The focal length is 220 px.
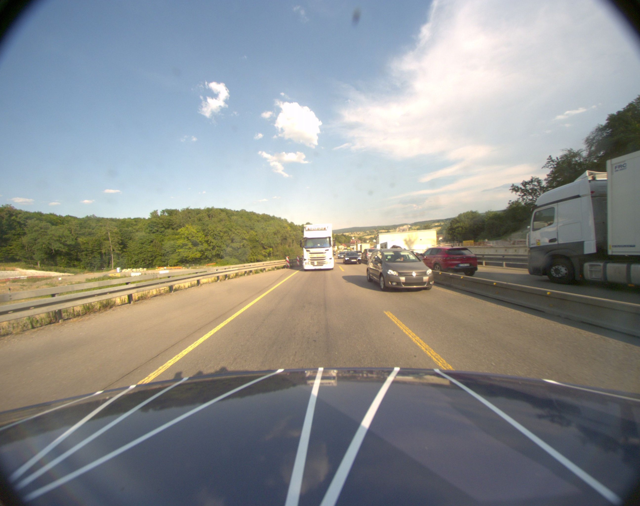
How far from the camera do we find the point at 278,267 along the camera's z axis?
22.6m

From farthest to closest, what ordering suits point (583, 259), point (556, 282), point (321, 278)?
point (321, 278) > point (556, 282) > point (583, 259)

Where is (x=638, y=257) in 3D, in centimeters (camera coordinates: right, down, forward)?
(880, 7, 623)

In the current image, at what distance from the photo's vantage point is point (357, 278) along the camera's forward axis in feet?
43.1

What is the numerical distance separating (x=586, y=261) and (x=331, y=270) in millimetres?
14185

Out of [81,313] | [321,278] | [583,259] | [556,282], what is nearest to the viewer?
[81,313]

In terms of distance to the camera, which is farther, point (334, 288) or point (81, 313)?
point (334, 288)

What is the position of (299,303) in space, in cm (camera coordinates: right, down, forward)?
(-71, 155, 728)

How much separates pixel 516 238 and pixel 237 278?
76742mm

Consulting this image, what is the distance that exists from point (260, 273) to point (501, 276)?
1585 cm

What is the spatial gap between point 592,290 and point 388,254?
6946 millimetres

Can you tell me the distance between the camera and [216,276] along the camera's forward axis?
1268 centimetres

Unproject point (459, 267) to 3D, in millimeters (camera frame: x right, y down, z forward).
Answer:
(6441, 569, 10441)

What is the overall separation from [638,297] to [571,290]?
1380 mm

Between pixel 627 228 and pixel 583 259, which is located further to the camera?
pixel 583 259

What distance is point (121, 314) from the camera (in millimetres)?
6661

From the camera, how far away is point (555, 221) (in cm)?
842

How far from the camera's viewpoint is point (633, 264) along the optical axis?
6885mm

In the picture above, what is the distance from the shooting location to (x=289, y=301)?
765 cm

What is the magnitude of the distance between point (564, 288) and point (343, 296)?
800 cm

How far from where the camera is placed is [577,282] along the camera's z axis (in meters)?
7.82

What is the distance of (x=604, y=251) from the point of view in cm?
730

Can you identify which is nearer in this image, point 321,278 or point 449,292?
point 449,292
